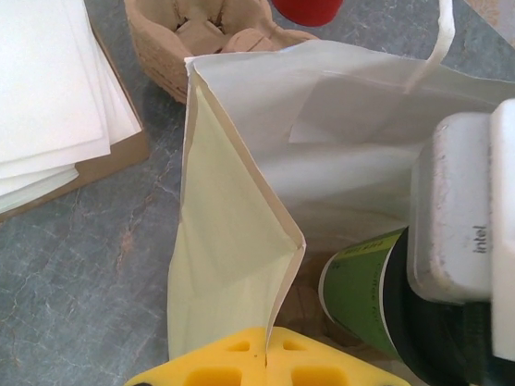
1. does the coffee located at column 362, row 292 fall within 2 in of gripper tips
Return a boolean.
false
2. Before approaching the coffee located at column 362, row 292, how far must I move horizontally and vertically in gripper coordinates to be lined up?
right 2.0 in, down 2.0 in
